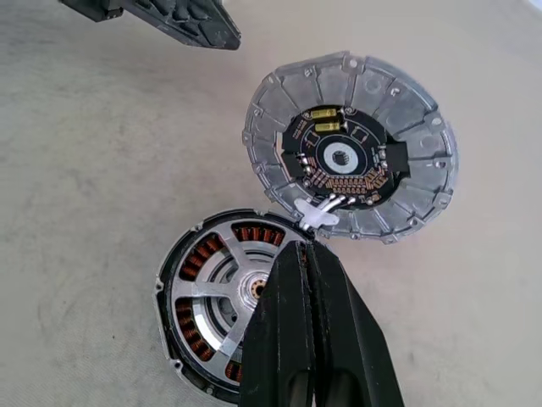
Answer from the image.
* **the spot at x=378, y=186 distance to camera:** 12.5 centimeters
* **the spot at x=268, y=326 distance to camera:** 6.7 centimeters
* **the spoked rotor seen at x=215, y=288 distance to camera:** 13.0 centimeters
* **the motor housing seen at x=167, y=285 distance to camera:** 12.8 centimeters
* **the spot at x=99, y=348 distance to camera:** 13.5 centimeters
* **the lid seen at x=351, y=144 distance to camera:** 12.2 centimeters
